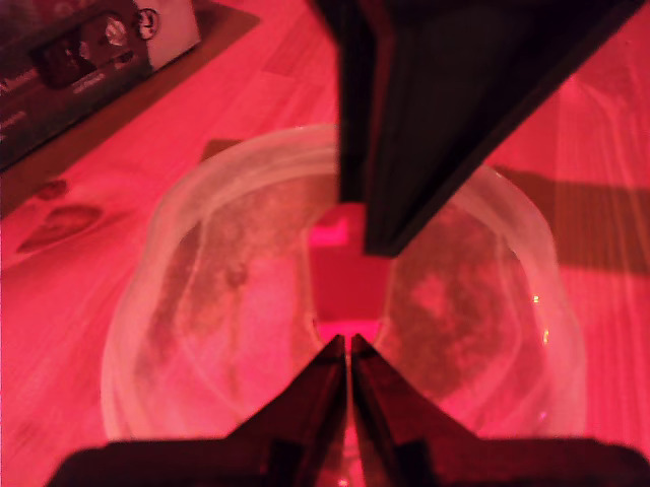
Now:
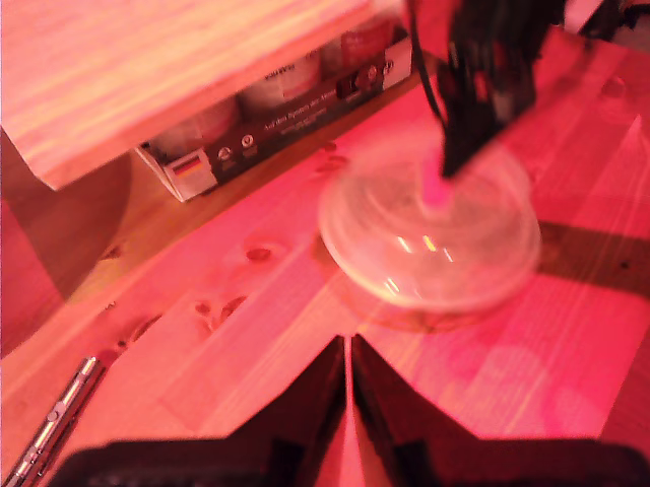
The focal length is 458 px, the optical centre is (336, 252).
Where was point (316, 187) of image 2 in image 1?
[20, 287]
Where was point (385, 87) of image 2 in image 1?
[157, 64]
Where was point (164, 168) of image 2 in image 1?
out of view
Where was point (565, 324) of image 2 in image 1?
out of view
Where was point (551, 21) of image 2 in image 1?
moved
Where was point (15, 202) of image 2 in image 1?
out of view
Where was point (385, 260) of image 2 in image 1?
hidden
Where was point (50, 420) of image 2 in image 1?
out of view
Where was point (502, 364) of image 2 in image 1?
out of view
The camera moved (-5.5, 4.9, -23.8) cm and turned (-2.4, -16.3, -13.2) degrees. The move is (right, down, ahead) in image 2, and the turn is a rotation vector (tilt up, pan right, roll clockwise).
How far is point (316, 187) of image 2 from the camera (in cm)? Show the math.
Same point in image 1: (20, 287)
Lens distortion: small
Corrected for the turn = (20, 287) rotated by (2.4, 16.3, 13.2) degrees = (186, 215)
Disparity in x = 186 − 316 = -130 px
Pixels from centre = 186 − 336 = -150 px
Depth = (focal length × move right − pixels from centre × move ahead) ÷ disparity = (458 × (-5.5) − (-150) × (-23.8)) ÷ (-130) = (-2519 − 3570) ÷ (-130) = -6089 ÷ (-130) = 46.8 cm
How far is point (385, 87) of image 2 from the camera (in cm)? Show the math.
Same point in image 1: (157, 64)
Lens distortion: small
Corrected for the turn = (157, 64) rotated by (2.4, 16.3, 13.2) degrees = (340, 32)
Disparity in y = 32 − 87 = -55 px
Pixels from centre = 32 − 252 = -220 px
Depth = (focal length × move down − pixels from centre × move ahead) ÷ disparity = (458 × 4.9 − (-220) × (-23.8)) ÷ (-55) = (2244.2 − 5236) ÷ (-55) = -2991.8 ÷ (-55) = 54.4 cm
